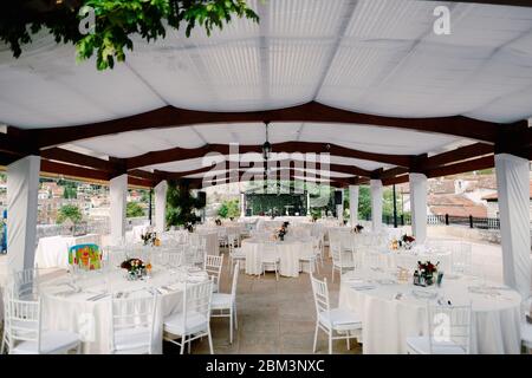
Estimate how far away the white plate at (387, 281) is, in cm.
424.8
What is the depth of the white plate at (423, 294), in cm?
369.6
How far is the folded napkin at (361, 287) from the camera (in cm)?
403.1
